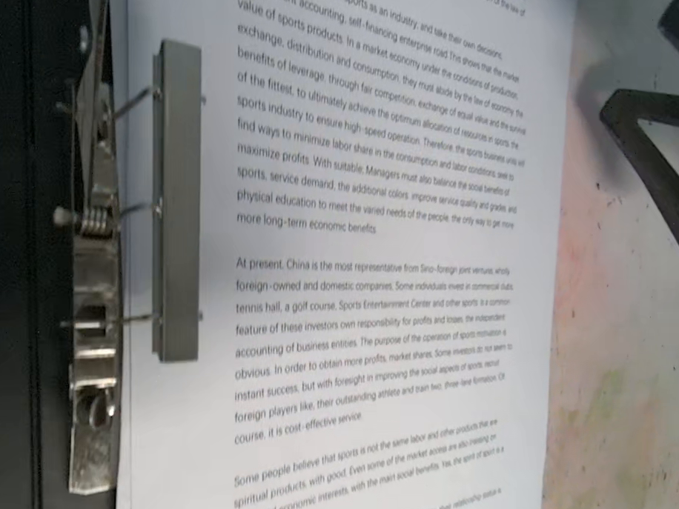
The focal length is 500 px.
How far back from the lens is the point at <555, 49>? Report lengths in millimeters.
Maybe 268 mm.

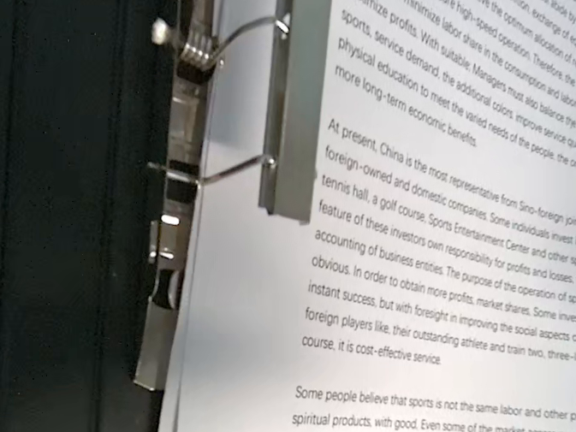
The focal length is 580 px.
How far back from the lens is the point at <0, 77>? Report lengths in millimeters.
Maybe 110 mm.

